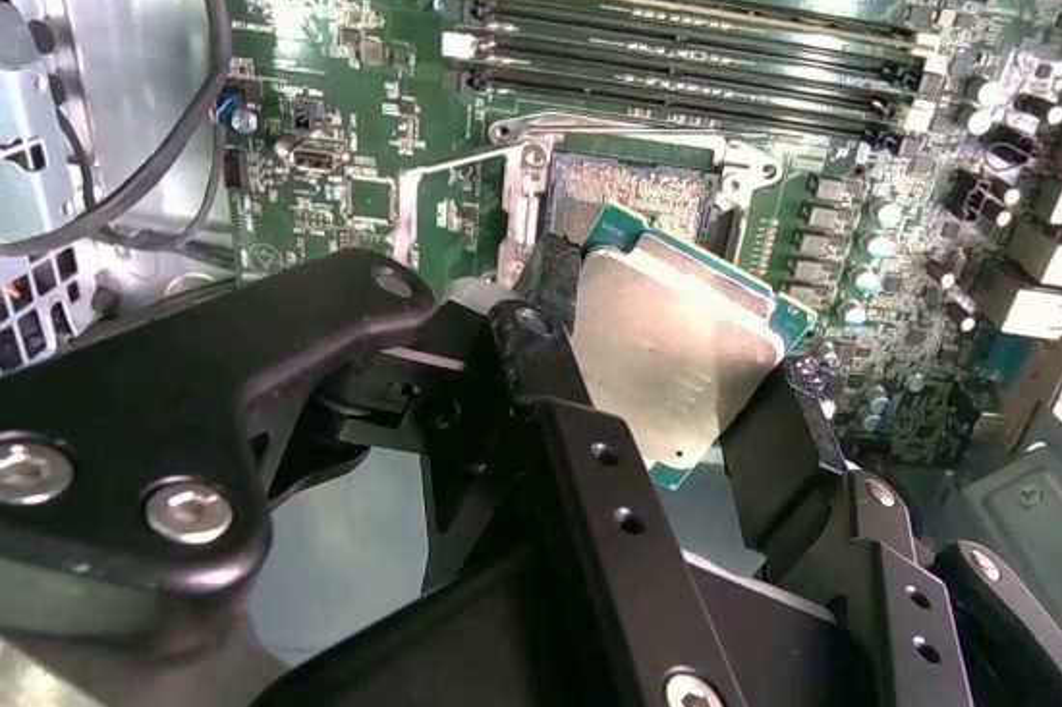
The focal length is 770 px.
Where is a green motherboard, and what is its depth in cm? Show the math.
Position in the image: (765, 84)
Edge pixels: (230, 191), (950, 191)
Span in pixels = 950 − 230 = 720 px
Real span ≈ 25.9 cm
Distance from the camera = focal length × real span / span in pixels = 770 × 25.9 / 720 = 27.7 cm
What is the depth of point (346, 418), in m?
0.109
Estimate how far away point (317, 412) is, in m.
0.107
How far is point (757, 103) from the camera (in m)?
0.257
